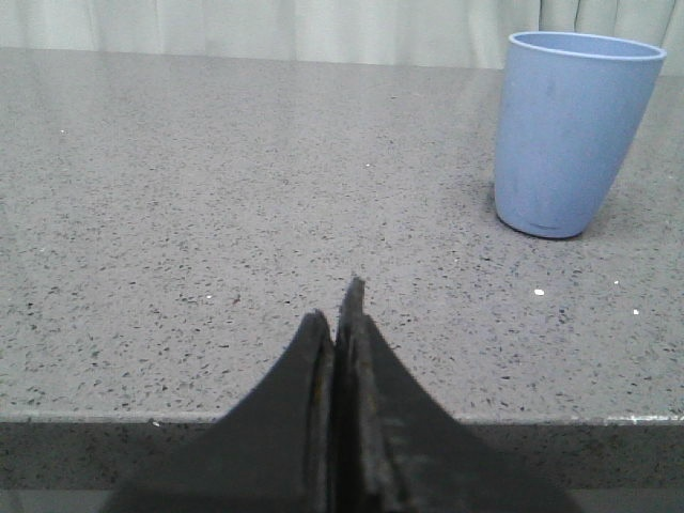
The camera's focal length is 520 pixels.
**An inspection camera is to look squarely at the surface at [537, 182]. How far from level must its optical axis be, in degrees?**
12

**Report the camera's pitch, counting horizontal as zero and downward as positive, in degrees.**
31

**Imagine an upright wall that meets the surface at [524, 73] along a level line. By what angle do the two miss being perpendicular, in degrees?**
86

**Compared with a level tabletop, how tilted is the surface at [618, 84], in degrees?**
85

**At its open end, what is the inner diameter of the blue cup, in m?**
0.075

